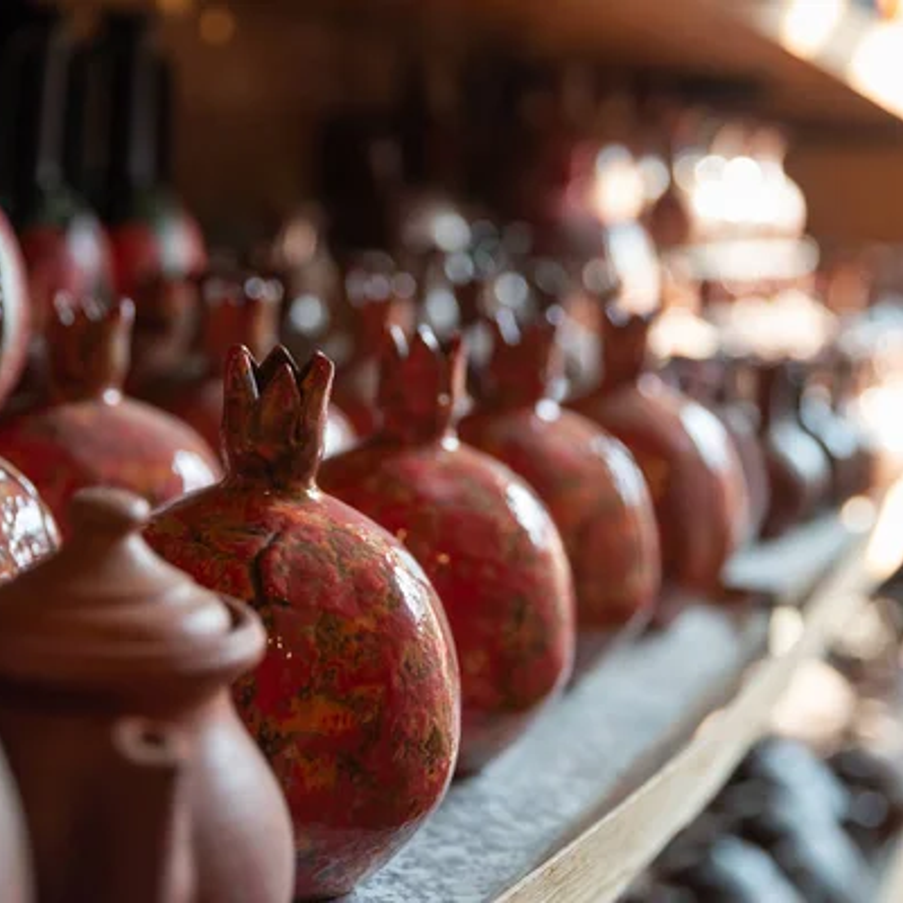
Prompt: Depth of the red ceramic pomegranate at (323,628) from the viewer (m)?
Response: From where the picture was taken, the red ceramic pomegranate at (323,628) is about 0.615 m away.

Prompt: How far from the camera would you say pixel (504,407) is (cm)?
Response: The estimated depth of pixel (504,407) from the camera is 88.9 cm.

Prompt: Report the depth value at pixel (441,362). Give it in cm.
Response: Seen from the camera, pixel (441,362) lies at a depth of 77.0 cm.

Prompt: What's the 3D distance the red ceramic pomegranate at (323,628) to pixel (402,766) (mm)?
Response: distance from the red ceramic pomegranate at (323,628) to pixel (402,766) is roughly 43 mm

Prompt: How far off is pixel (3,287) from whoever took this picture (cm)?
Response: Pixel (3,287) appears at a camera distance of 73.5 cm.

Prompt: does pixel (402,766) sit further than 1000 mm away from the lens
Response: no

